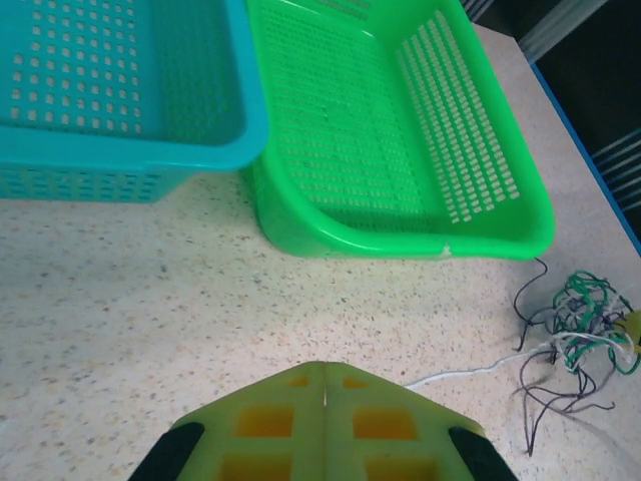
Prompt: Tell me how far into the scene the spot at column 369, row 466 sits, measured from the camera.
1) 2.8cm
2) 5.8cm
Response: 2) 5.8cm

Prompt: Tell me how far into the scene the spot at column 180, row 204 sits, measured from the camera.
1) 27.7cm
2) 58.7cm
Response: 1) 27.7cm

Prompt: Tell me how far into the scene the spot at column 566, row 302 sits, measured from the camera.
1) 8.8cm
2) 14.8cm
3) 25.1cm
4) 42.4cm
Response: 4) 42.4cm

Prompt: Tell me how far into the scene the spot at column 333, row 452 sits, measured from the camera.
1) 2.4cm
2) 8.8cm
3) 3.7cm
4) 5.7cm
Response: 4) 5.7cm

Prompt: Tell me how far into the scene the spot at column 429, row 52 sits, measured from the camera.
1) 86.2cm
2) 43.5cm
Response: 2) 43.5cm

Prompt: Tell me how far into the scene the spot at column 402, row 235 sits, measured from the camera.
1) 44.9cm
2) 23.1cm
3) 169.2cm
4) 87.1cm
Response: 2) 23.1cm

